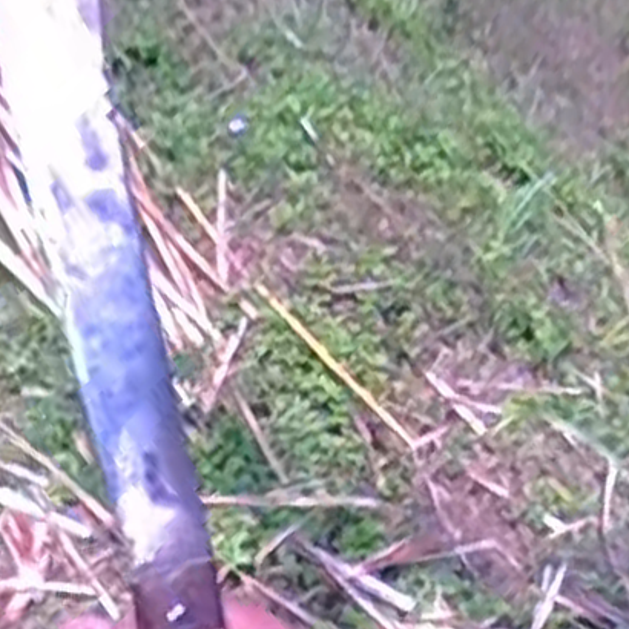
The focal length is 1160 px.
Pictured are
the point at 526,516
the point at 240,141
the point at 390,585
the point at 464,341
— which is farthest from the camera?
the point at 240,141

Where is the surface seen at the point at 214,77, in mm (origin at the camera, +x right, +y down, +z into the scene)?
(-235, -563, 2825)

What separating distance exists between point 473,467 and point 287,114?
103.8cm

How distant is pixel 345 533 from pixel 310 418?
8.70 inches

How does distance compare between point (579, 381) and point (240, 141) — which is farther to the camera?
point (240, 141)

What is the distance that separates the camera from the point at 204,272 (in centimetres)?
218.0

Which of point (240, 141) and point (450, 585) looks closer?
point (450, 585)

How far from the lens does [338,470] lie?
1.87 m

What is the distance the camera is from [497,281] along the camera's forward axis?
91.04 inches

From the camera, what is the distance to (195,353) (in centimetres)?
203.6

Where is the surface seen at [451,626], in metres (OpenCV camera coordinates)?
(0.199, 0.455, 1.656)

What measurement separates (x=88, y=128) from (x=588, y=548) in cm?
161.5

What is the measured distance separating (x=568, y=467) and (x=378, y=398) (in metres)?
0.39

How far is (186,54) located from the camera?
9.560 ft

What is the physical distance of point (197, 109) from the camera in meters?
2.68

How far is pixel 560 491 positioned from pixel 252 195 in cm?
84.8

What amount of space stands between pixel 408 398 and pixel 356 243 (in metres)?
0.34

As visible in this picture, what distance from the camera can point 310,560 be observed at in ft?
5.56

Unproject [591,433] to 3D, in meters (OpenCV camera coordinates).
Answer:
(0.537, 0.231, 2.202)

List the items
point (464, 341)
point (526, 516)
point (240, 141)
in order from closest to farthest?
1. point (526, 516)
2. point (464, 341)
3. point (240, 141)

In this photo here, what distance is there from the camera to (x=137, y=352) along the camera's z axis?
1.615 ft

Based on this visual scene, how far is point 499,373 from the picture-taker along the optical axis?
220.3cm
